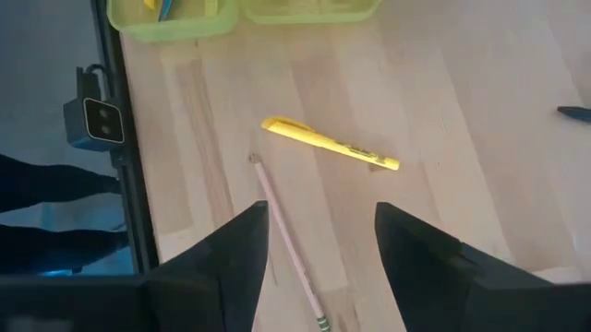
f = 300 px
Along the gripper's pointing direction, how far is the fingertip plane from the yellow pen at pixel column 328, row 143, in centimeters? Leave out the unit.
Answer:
17.5
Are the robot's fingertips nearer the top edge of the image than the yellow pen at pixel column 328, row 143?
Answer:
no
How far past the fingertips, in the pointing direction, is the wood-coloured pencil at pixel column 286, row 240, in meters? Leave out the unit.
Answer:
0.145
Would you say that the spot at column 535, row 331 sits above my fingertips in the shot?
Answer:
no
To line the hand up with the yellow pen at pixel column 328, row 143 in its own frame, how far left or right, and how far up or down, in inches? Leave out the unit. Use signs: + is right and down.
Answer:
(+0.8, +1.0)
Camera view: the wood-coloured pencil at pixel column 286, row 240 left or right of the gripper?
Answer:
left
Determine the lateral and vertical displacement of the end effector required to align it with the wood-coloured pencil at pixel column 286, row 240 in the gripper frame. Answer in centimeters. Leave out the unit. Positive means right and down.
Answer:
(-1.8, +11.2)
